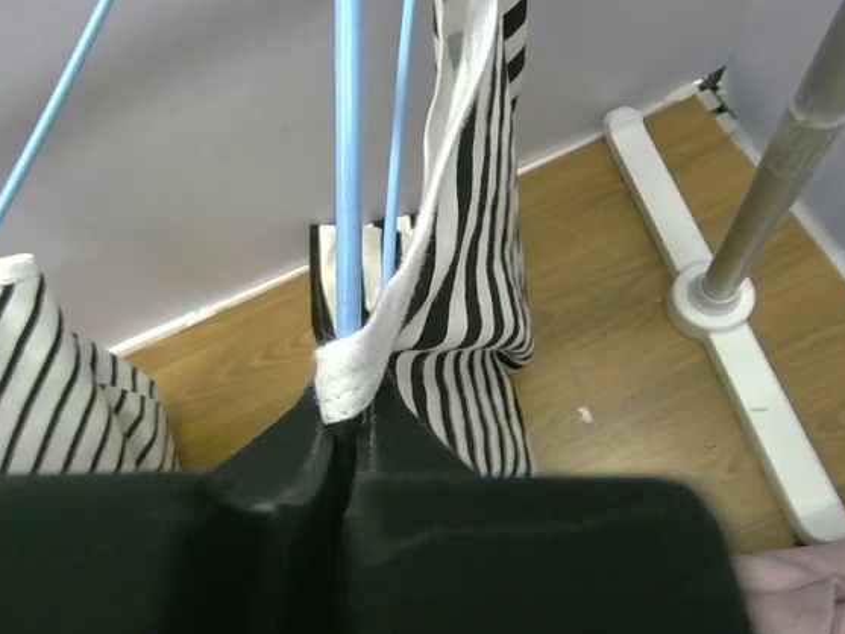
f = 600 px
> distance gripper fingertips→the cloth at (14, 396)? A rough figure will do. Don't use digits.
twenty-nine centimetres
